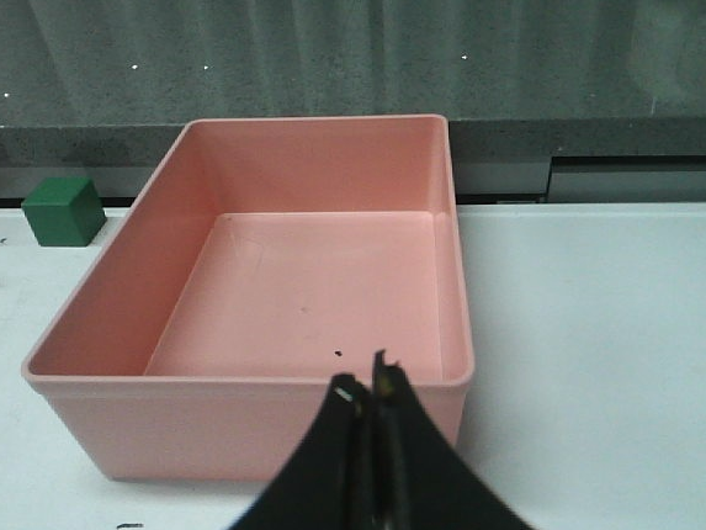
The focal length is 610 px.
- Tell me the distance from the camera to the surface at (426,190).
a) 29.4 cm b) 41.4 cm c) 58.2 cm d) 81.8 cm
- c)
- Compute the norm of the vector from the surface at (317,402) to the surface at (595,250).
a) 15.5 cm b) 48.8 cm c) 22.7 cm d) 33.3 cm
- d)
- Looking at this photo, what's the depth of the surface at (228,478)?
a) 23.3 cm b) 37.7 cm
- b)
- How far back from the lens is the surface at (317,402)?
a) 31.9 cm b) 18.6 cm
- a)
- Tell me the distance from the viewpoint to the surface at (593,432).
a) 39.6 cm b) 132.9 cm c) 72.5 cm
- a)
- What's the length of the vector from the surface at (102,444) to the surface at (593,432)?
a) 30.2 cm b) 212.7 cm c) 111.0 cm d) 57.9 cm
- a)
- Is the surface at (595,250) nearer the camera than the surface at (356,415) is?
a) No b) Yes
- a)
